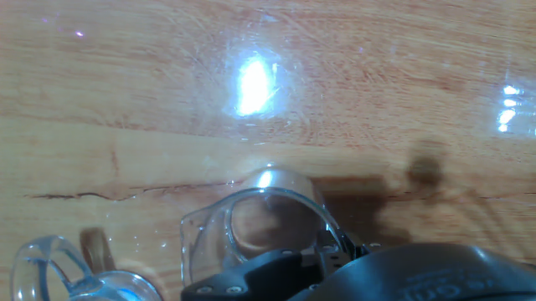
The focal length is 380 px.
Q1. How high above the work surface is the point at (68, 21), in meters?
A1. 0.000

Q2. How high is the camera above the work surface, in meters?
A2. 0.295

